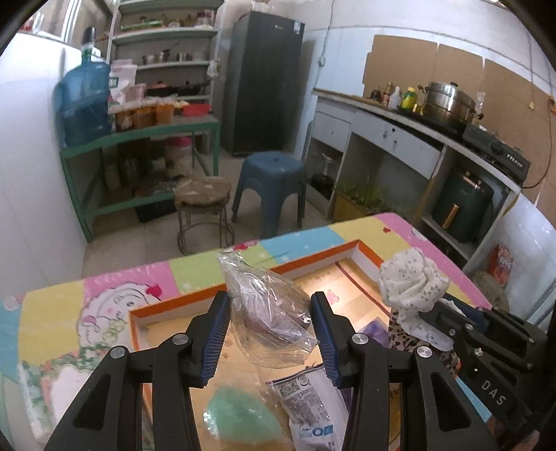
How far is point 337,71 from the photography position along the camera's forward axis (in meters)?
1.573

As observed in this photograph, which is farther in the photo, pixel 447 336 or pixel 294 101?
pixel 294 101

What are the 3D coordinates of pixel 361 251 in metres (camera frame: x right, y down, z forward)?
(0.119, 0.036, 0.299)

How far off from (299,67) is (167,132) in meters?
1.835

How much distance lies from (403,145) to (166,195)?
120.0cm

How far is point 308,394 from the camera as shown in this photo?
4.94 inches

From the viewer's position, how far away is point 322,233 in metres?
0.359

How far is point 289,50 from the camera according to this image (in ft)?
5.228

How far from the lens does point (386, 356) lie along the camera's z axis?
2.39 inches

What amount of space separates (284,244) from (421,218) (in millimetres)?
847

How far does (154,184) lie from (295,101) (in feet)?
5.186

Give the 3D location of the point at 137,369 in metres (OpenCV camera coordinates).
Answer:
(-0.050, 0.050, 0.053)

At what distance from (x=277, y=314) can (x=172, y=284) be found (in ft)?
0.602

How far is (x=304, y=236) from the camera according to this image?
13.58 inches

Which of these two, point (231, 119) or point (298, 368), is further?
point (231, 119)

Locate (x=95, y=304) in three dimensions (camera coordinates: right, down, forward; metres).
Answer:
(-0.214, 0.088, 0.178)

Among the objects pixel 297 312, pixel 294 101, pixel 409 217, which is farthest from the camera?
pixel 294 101

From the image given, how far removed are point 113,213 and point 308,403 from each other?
149.6cm

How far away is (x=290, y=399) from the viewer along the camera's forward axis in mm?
128

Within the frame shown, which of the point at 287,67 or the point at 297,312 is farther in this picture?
the point at 287,67

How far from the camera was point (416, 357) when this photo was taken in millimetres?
58

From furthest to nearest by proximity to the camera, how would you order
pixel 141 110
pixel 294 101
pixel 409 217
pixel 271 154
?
pixel 294 101
pixel 271 154
pixel 409 217
pixel 141 110

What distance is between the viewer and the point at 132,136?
77.3 cm
